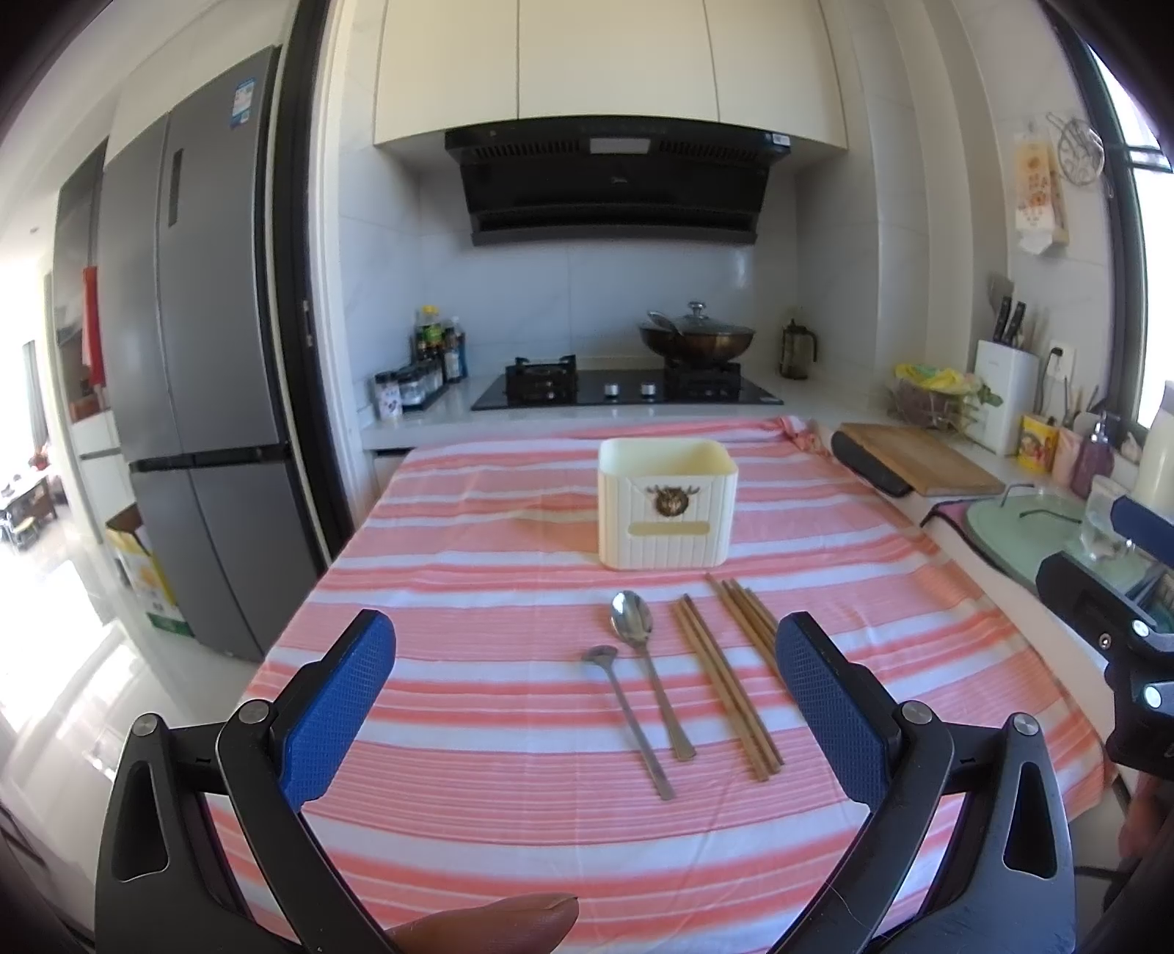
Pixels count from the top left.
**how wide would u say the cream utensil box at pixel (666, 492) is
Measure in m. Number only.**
0.155

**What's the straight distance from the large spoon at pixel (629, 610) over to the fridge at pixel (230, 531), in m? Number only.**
1.172

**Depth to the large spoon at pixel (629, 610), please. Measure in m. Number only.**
0.443

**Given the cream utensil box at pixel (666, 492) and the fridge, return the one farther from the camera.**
fridge

